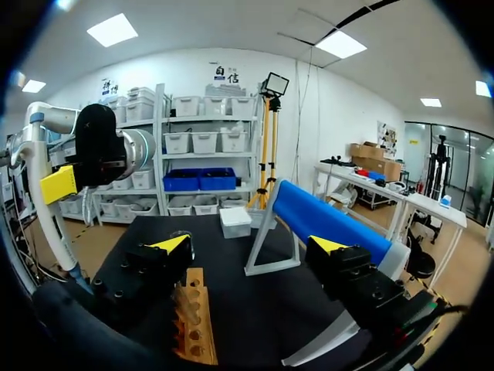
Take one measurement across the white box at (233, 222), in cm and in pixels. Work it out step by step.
True size ≈ 10.6 cm
Endpoints: (221, 224), (250, 220)
Size in pixels = √((250 - 221)² + (224 - 220)²) = 29 px
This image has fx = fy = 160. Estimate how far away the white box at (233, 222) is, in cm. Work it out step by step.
Depth = focal length × true size / size in pixels = 160 × 10.6 / 29 = 58.5 cm
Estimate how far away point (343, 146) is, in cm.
283.3
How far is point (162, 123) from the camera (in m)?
1.592
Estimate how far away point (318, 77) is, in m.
2.374
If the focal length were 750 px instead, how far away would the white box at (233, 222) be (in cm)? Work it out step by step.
Depth = focal length × true size / size in pixels = 750 × 10.6 / 29 = 274.1 cm
